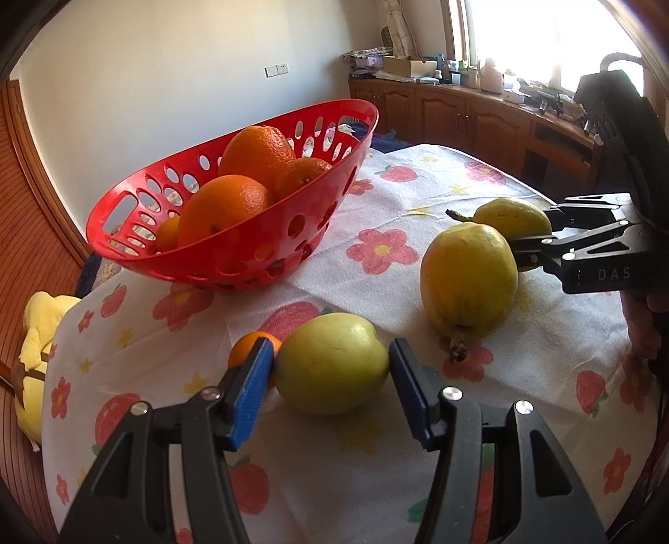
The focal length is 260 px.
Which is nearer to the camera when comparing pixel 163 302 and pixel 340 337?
pixel 340 337

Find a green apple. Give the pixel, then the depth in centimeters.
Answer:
(333, 368), 9.7 centimeters

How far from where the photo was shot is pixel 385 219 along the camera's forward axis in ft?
0.764

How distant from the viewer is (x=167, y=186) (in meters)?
0.227

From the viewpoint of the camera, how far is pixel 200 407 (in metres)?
0.066

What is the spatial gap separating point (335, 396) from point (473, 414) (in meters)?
0.056

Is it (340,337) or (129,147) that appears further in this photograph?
(129,147)

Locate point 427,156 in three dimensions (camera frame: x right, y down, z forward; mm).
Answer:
(139, -174, 324)

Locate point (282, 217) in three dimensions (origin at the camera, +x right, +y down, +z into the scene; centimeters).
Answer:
(-2.3, -2.7, 11.3)

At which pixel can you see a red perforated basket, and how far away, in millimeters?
[251,251], 122 millimeters

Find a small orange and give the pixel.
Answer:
(247,350)

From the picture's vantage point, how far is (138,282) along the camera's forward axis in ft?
0.762

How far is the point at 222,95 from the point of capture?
138.0 cm

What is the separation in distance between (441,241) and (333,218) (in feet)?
0.443

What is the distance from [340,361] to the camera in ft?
0.323

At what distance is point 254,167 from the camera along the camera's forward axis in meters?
0.195

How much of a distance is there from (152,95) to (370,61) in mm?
1595

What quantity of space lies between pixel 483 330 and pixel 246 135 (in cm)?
22.9

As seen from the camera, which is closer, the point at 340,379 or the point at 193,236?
the point at 340,379

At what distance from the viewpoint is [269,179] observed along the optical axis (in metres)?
0.202

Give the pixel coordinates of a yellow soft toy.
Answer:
(36,335)
